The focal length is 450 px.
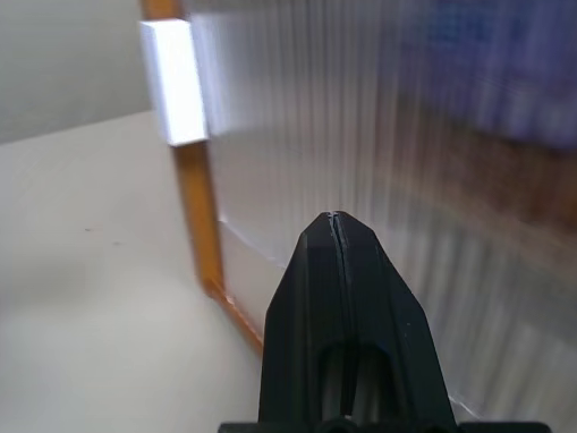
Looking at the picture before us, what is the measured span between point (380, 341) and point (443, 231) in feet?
0.192

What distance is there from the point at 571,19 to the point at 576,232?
0.042m

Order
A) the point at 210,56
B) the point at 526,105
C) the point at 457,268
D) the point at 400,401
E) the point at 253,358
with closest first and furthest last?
the point at 400,401 → the point at 526,105 → the point at 457,268 → the point at 210,56 → the point at 253,358

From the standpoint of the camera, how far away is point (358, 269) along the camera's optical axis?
83mm

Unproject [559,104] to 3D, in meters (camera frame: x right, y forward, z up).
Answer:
(0.053, 0.085, 0.022)

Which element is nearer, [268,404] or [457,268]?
[268,404]

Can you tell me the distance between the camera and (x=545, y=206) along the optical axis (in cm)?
9.5

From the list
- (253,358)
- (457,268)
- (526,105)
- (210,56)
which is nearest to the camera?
(526,105)

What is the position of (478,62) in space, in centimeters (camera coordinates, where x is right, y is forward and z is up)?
(4.1, 9.5, 3.3)

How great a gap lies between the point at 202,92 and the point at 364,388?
162mm

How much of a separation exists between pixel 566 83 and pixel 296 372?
72 mm

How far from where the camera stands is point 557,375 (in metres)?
0.109

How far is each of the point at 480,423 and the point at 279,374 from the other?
0.094ft

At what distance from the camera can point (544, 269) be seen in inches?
4.01

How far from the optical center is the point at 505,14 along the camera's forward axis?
0.087 metres

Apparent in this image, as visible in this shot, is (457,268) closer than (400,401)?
No

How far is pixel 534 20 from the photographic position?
0.083 meters

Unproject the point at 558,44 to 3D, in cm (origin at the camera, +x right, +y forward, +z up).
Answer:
(5.0, 8.1, 3.2)

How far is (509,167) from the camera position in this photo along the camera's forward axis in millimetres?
99

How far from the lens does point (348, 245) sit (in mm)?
88

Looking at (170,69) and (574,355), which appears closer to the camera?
(574,355)

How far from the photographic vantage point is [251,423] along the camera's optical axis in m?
0.061
